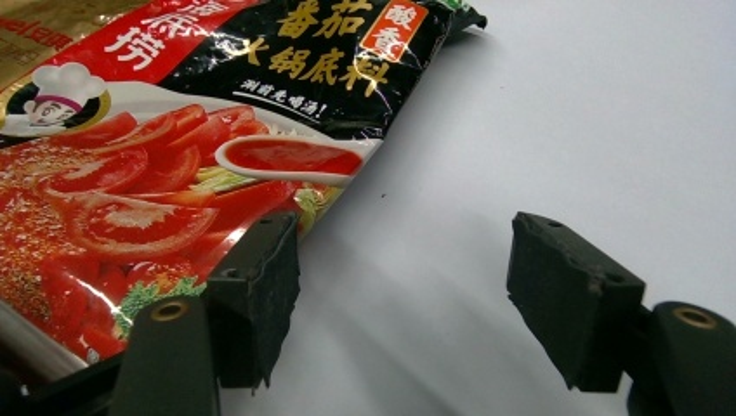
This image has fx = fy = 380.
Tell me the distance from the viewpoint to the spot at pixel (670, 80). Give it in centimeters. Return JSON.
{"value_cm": 17.6}
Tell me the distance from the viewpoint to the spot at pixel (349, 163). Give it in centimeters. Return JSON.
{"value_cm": 12.5}
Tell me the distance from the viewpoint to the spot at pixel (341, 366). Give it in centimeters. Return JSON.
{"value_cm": 11.3}
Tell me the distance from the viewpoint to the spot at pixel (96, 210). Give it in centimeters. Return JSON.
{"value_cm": 10.6}
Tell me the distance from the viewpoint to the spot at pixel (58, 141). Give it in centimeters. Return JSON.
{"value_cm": 12.9}
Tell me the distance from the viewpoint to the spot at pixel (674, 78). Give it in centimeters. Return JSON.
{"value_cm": 17.6}
